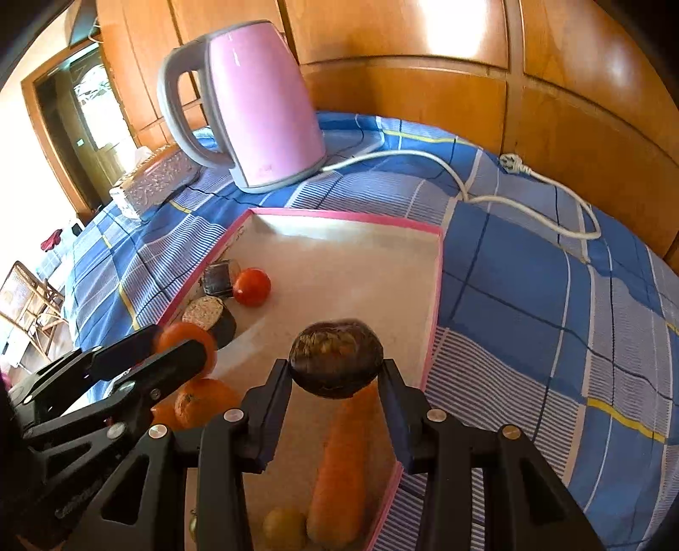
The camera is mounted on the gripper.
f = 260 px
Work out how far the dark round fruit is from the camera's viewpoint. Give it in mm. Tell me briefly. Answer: Maybe 106mm.
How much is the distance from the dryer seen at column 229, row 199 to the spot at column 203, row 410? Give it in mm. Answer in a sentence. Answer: I can't tell, because I don't see any dryer.
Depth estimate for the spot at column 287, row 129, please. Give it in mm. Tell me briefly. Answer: 269mm.
